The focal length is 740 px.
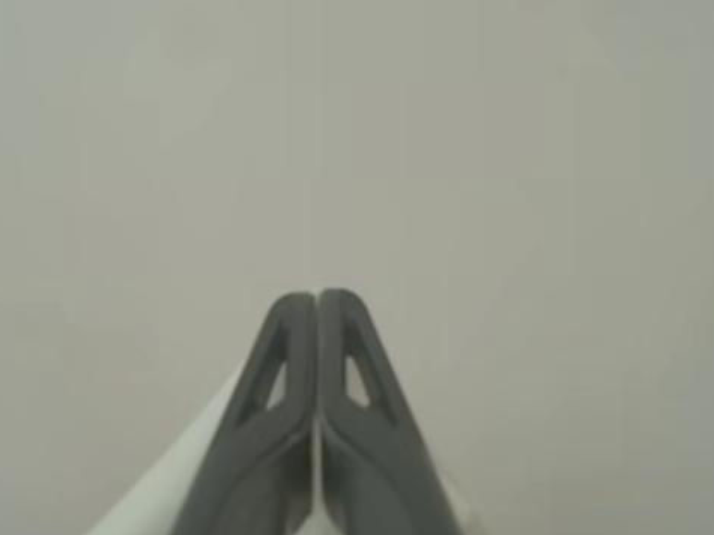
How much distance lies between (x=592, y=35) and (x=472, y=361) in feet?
0.620

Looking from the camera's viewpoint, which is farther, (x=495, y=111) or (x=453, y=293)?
(x=453, y=293)

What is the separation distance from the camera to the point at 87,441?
0.445m

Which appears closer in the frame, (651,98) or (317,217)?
(651,98)

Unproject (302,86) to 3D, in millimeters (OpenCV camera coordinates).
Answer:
(-28, -96, 392)

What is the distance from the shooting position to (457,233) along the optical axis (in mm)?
414

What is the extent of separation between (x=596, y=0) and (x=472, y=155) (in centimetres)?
9.5

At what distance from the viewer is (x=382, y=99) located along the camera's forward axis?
0.389 meters

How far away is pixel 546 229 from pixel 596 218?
0.087ft

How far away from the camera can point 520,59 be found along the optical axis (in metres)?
0.374

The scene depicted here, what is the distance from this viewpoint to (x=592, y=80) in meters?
0.373

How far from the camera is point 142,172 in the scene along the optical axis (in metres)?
0.412

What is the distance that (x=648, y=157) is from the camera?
38.3 cm

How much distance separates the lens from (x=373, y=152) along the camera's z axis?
398 millimetres

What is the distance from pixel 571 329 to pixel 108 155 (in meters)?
0.279

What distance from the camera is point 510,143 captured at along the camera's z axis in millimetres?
390

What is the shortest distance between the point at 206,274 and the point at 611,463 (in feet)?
0.859

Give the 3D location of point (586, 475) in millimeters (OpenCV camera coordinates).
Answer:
(138, 124, 433)

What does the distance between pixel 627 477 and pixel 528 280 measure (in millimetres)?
133

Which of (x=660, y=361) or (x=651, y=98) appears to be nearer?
(x=651, y=98)

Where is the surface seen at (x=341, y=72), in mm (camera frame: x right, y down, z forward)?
(-7, -102, 388)
